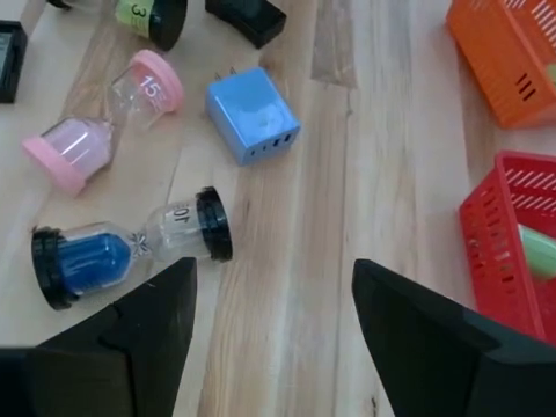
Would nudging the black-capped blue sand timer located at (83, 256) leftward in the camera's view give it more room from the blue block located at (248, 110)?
yes
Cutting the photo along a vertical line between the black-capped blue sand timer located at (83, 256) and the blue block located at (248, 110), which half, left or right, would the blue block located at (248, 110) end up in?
right
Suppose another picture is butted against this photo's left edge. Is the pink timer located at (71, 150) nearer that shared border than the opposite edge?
yes
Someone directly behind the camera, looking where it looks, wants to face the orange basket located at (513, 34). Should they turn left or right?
right
